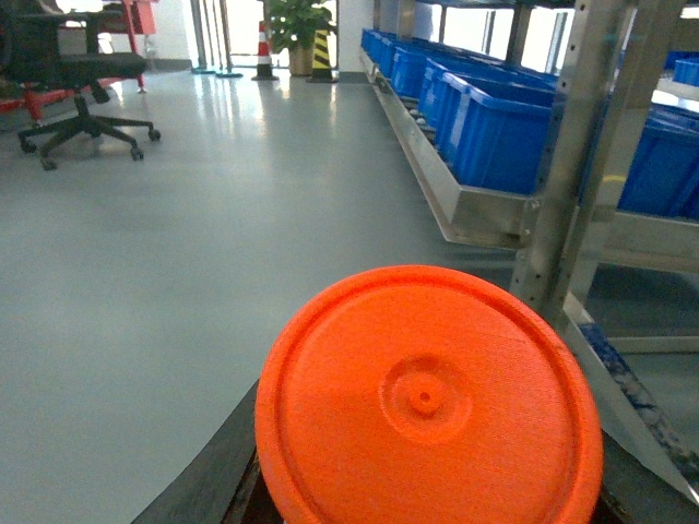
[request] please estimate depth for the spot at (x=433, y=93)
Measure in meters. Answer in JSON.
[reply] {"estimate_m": 1.268}
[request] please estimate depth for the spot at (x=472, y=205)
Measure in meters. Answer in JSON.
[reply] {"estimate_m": 0.792}
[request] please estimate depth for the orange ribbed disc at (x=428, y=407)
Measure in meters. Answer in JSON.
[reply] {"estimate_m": 0.064}
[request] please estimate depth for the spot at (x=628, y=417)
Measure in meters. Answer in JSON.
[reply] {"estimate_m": 0.584}
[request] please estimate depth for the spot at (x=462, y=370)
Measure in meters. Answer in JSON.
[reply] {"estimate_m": 0.065}
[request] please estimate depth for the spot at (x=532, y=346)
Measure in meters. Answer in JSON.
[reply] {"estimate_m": 0.067}
